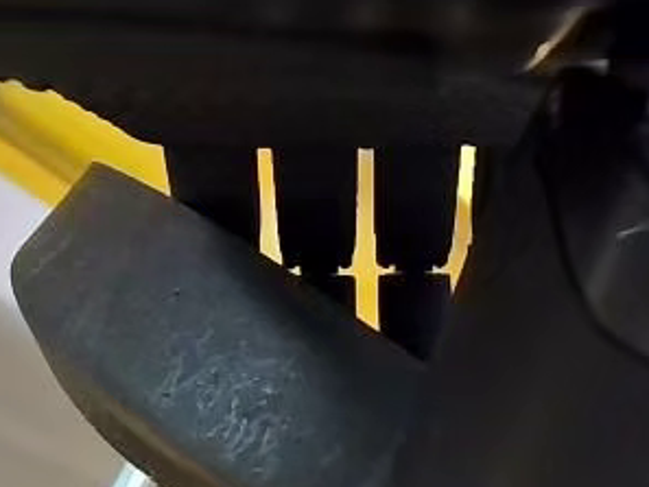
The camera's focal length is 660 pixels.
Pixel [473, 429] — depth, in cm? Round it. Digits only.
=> 6
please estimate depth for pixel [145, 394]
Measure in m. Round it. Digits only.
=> 0.09
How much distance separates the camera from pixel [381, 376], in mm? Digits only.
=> 88
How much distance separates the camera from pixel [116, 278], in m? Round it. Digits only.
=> 0.09
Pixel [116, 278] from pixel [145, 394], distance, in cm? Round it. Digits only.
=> 2
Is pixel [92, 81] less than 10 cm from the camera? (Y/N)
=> Y
